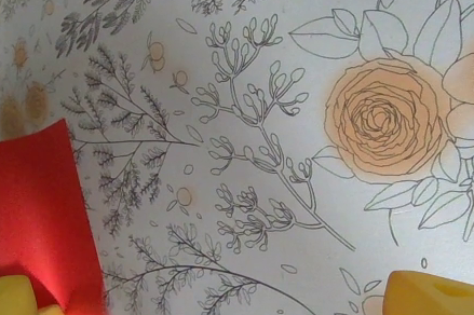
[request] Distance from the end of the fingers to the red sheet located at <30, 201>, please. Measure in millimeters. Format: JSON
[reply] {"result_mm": 198}
